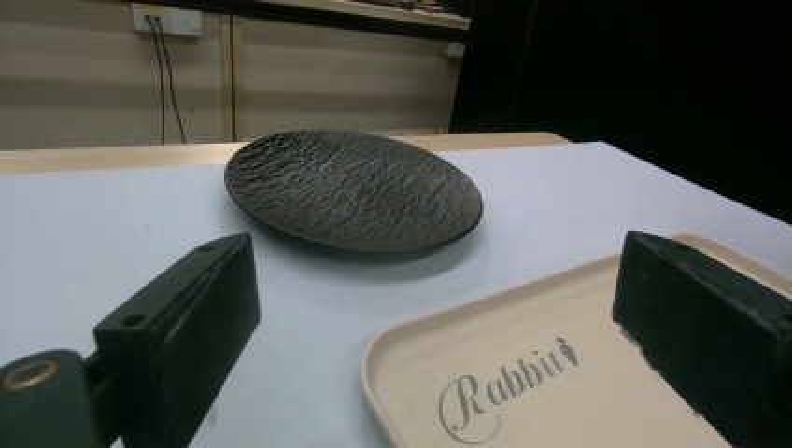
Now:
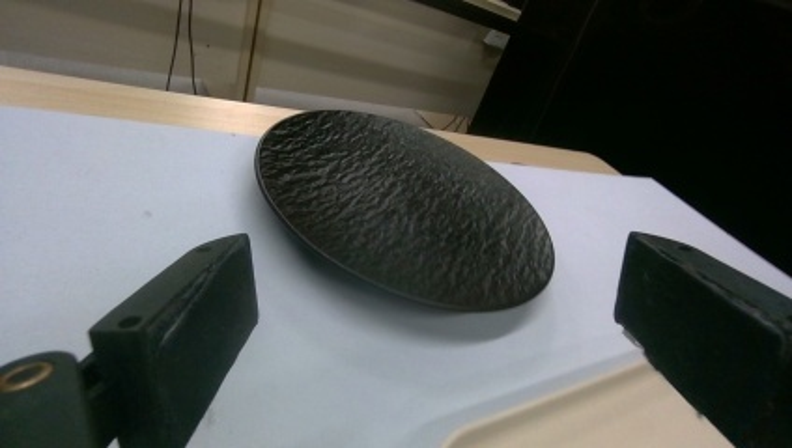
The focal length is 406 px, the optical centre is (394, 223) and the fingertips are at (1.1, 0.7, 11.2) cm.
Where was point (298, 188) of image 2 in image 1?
[262, 192]
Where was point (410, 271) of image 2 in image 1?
[355, 235]
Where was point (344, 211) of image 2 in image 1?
[302, 203]
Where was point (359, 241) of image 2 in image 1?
[314, 221]
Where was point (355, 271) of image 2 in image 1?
[308, 238]
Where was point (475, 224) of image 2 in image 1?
[417, 198]
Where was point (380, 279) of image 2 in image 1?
[328, 241]
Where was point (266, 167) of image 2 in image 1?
[233, 180]
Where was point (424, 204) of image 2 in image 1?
[373, 190]
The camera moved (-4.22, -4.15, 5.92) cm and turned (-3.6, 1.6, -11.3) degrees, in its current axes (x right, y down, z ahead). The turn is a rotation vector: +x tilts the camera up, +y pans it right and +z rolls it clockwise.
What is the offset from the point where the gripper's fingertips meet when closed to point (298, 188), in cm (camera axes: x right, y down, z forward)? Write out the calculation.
Match in image 1: (262, 192)
Lens distortion: small
Without the rotation = (262, 192) rotated by (3.6, -1.6, 11.3) degrees = (260, 139)
Disparity in y = 139 - 188 = -49 px
Pixels from centre = 139 - 223 = -84 px
Depth = (focal length * move down - pixels from centre * move ahead) / disparity = (406 * (-4.15) - (-84) * 5.92) / (-49) = (-1684.9 - (-497.28)) / (-49) = -1187.62 / (-49) = 24.2 cm
Right of the camera = (x - centre x) * depth / focal length = (298 - 394) * 24.2 / 406 = -5.7 cm
Down from the camera = (y - centre y) * depth / focal length = (188 - 223) * 24.2 / 406 = -2.1 cm
Offset = (right, down, depth) - fingertips = (-5.7, -2.1, 24.2) - (1.1, 0.7, 11.2) = (-6.8, -2.8, 13.0) cm
If I closed now, would that point be between the fingertips? no
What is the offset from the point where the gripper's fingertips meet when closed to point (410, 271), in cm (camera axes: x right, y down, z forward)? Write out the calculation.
Match in image 1: (355, 235)
Lens distortion: small
Without the rotation = (355, 235) rotated by (3.6, -1.6, 11.3) degrees = (344, 201)
Disparity in y = 201 - 271 = -70 px
Pixels from centre = 201 - 223 = -22 px
Depth = (focal length * move down - pixels from centre * move ahead) / disparity = (406 * (-4.15) - (-22) * 5.92) / (-70) = (-1684.9 - (-130.24)) / (-70) = -1554.66 / (-70) = 22.2 cm
Right of the camera = (x - centre x) * depth / focal length = (410 - 394) * 22.2 / 406 = 0.9 cm
Down from the camera = (y - centre y) * depth / focal length = (271 - 223) * 22.2 / 406 = 2.6 cm
Offset = (right, down, depth) - fingertips = (0.9, 2.6, 22.2) - (1.1, 0.7, 11.2) = (-0.2, 1.9, 11.0) cm
If I closed now, would that point be between the fingertips? no
